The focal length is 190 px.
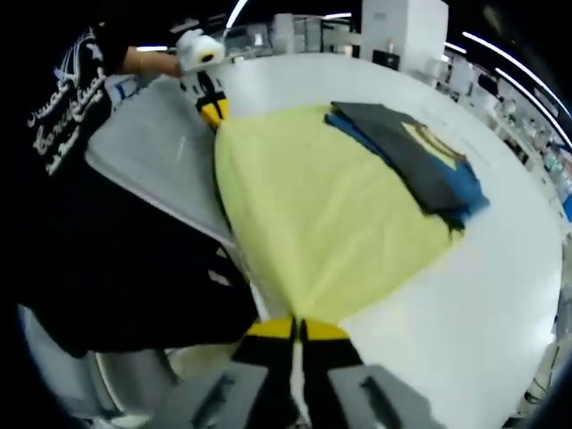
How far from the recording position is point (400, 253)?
0.152 m

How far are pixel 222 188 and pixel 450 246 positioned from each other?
0.876 ft

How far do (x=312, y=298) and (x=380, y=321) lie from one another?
2.43 inches

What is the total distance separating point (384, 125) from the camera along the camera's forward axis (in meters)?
0.264

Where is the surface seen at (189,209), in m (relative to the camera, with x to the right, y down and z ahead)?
(-0.097, -0.018, 0.153)

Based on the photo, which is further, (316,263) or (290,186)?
(290,186)

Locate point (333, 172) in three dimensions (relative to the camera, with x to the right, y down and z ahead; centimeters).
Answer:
(4.6, -6.7, 21.1)

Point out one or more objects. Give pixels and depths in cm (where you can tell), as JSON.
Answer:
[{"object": "folded garment", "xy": [410, 153], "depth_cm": 23.0}, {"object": "yellow cloth", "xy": [321, 206], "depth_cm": 18.3}, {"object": "chair", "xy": [152, 153]}]

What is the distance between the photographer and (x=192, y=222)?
148 millimetres

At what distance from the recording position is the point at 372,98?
1.259ft

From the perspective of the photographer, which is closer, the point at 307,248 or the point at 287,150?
the point at 307,248

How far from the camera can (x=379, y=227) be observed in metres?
0.167

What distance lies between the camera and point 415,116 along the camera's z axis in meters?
0.338

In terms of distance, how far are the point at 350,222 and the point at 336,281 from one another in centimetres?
5.9

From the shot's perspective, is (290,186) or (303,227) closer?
(303,227)

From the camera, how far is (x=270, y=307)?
0.435 ft

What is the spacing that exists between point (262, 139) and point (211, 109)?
0.372 feet

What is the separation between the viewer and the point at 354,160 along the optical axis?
0.224 metres
